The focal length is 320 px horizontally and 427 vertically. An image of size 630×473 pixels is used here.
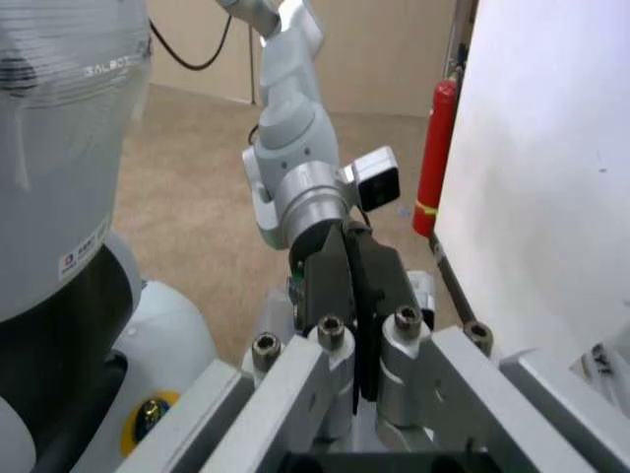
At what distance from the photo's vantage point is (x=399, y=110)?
2.288 m

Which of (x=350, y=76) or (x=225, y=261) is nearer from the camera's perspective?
(x=225, y=261)

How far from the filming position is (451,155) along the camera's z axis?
1.031 meters

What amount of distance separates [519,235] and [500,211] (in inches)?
3.27

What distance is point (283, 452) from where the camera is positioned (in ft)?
0.204

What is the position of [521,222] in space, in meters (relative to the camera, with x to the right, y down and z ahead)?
(0.450, -0.028, 0.689)

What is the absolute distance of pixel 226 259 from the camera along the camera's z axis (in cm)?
109.5

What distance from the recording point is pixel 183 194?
140.5cm

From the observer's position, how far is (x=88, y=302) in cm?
36.9

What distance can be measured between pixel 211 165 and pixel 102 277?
4.232 feet

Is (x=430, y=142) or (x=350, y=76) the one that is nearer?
(x=430, y=142)

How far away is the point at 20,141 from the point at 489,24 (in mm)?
975

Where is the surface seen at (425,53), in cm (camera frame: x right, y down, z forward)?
(74.5, -92.4, 211.4)

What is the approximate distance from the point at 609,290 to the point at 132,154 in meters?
1.896

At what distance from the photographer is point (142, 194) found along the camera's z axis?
54.80 inches

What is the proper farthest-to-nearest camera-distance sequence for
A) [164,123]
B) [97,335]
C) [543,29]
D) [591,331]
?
[164,123] → [543,29] → [591,331] → [97,335]

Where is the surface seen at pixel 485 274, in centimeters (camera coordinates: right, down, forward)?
(44.5, 6.8, 82.3)

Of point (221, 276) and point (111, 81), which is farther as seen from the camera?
point (221, 276)

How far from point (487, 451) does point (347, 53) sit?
7.714ft

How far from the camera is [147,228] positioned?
1217mm

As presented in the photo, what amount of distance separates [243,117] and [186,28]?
73.0 centimetres

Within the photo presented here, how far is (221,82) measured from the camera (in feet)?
7.986

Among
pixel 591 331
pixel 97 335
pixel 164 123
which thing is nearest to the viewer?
pixel 97 335
